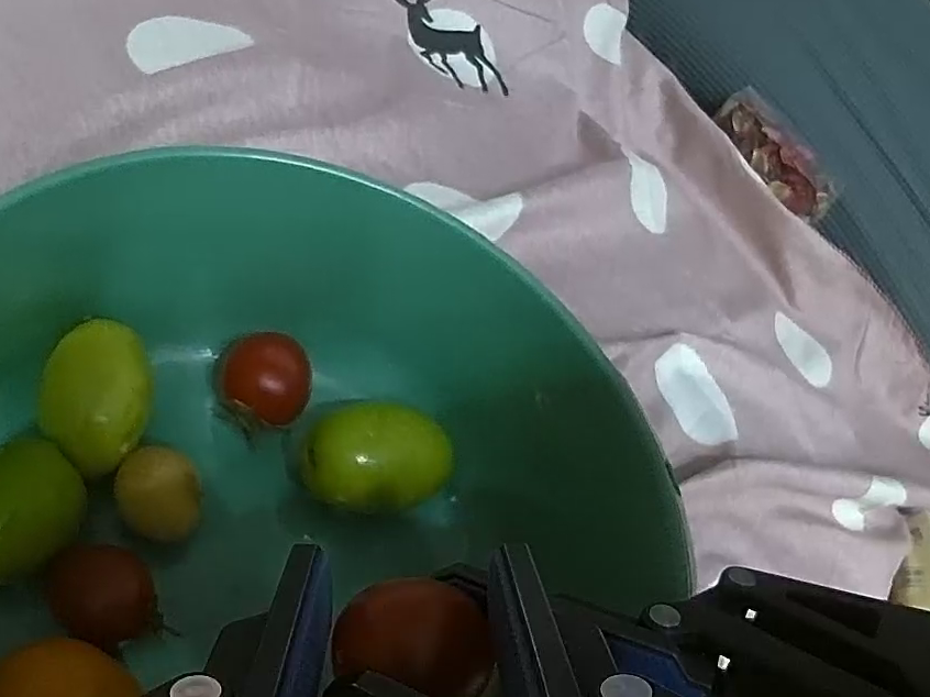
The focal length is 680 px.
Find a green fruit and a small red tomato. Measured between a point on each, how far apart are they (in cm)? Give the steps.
Green fruit: at (378, 454), depth ≈ 20.0 cm
Small red tomato: at (263, 377), depth ≈ 20.8 cm
Gap across the image ≈ 4.3 cm
Depth gap = 20.8 − 20.0 = 0.8 cm
Distance = √(gap across the image² + depth gap²) = √(4.3² + 0.8²) = 4.4 cm
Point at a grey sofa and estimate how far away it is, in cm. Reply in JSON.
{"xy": [911, 55], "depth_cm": 47.8}
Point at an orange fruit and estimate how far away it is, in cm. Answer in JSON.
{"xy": [54, 686], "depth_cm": 12.2}
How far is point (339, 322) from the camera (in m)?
0.22
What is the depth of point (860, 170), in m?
0.48
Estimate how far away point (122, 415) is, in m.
0.18
